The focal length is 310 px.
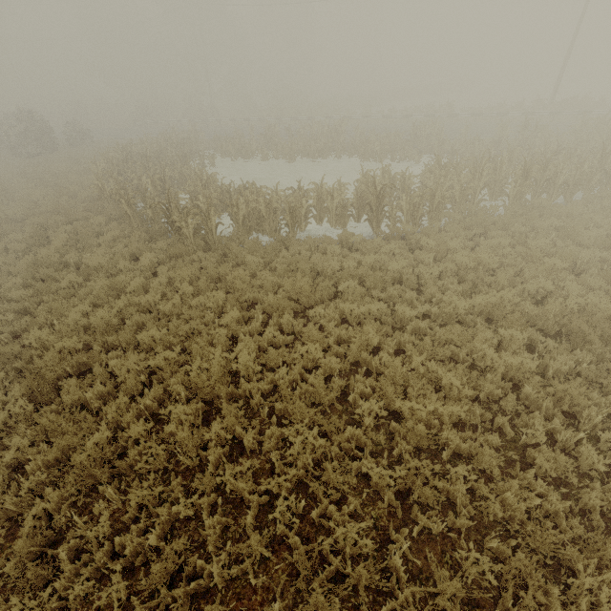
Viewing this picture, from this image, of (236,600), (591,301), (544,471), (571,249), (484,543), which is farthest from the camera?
(571,249)

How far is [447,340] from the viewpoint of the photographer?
22.1 feet

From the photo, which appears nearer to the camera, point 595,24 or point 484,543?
point 484,543

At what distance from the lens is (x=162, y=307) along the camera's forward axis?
776 centimetres

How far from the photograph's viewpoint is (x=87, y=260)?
1009 centimetres

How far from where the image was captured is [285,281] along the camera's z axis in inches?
326

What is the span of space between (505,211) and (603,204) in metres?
3.44

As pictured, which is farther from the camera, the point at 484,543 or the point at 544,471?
the point at 544,471

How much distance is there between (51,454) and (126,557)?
2215 millimetres

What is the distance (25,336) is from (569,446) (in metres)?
10.7

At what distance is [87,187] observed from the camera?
18.2m

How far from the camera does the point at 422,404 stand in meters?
5.27

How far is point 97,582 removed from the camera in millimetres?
3867

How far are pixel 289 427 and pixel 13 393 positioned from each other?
5336 mm

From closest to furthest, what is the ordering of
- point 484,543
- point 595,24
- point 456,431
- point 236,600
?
point 236,600 < point 484,543 < point 456,431 < point 595,24

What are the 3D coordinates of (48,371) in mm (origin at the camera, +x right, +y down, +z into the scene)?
(-5020, 1295, 5961)

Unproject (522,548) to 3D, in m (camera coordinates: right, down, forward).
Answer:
(2.70, 3.02, 3.80)

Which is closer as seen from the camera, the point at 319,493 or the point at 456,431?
the point at 319,493

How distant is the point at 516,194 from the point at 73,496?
14.6 meters

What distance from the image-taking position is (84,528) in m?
4.28

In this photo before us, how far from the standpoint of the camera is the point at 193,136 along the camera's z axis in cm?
2555
